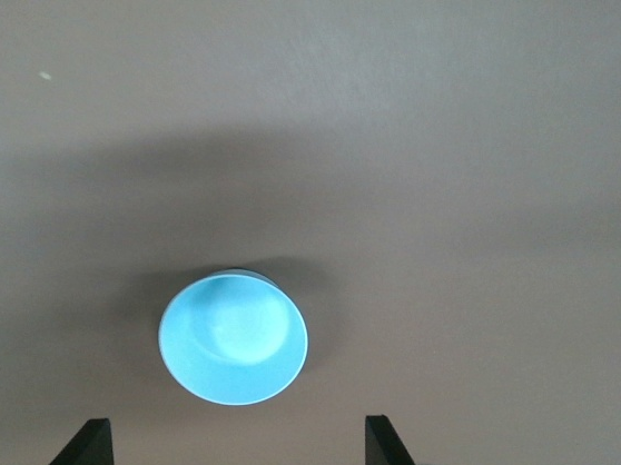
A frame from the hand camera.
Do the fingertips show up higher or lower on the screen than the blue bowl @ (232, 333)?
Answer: lower
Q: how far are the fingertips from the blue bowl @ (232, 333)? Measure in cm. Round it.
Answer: ~23 centimetres
